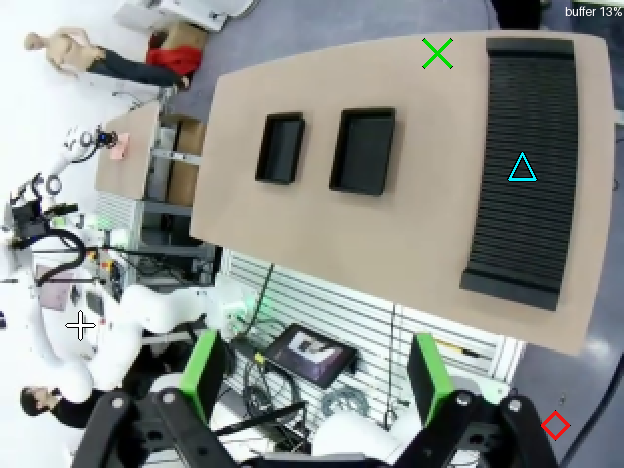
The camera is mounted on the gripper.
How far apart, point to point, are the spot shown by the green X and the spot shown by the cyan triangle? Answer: around 31.6 cm
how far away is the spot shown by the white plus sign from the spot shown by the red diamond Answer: around 363.1 cm
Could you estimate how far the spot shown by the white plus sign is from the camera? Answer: around 272.3 cm
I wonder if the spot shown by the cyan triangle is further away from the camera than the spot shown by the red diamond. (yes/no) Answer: no
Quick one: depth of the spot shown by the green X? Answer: around 64.2 cm
